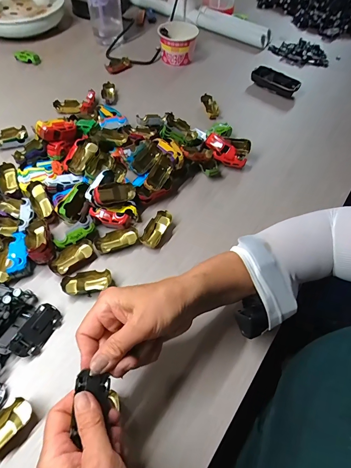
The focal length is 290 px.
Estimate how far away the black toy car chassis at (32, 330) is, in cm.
36.8
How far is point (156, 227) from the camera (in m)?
0.449
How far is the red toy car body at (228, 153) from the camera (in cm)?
53.1
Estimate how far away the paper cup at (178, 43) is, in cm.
71.6
